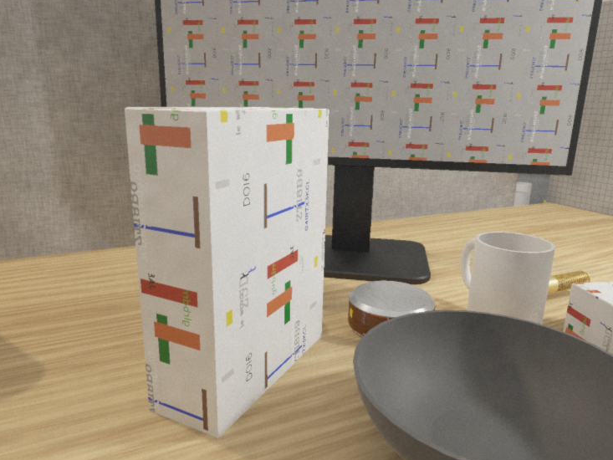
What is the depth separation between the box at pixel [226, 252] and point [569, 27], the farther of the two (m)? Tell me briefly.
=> Estimated 0.27 m.
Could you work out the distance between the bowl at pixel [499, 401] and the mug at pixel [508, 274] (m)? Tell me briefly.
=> Around 0.13 m, point to point.
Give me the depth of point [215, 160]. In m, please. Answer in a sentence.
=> It's about 0.27 m away.
